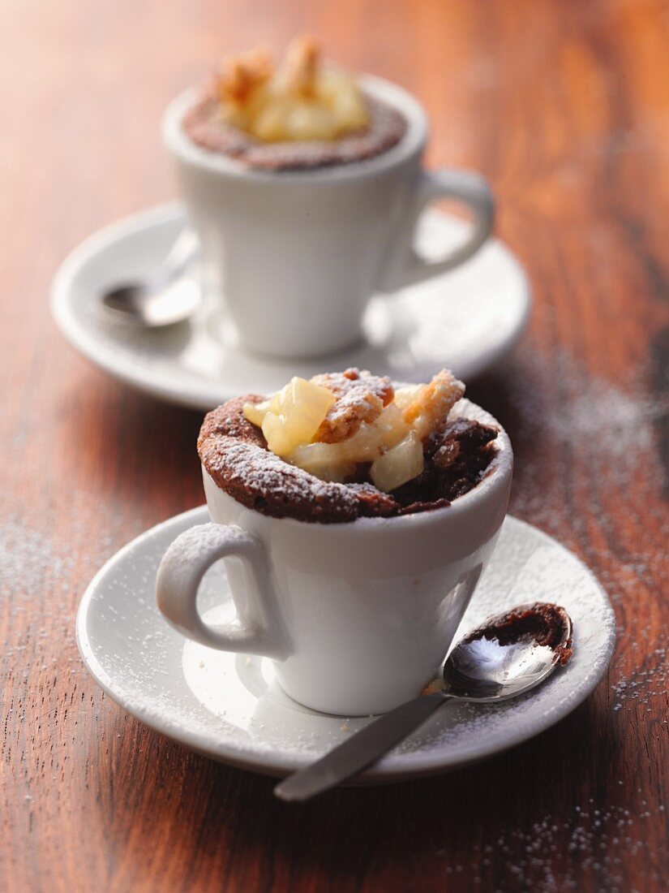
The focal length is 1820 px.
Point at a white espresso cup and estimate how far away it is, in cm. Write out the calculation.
Pixel: (340, 590)
Endpoints: (167, 617), (485, 563)
Span in the image = sqrt((485 - 167)^2 + (617 - 563)^2) = 323 px
True span: about 6.4 cm
Distance = focal length * true span / span in the image = 1820 * 6.4 / 323 = 36.1 cm
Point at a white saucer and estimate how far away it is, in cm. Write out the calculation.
Pixel: (291, 730)
Endpoints: (86, 662), (607, 658)
Span in the image = sqrt((607 - 86)^2 + (662 - 658)^2) = 521 px
True span: about 10.8 cm
Distance = focal length * true span / span in the image = 1820 * 10.8 / 521 = 37.7 cm
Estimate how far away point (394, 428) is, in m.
0.37
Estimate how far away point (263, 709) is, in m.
0.38
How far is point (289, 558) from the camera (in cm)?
35.5
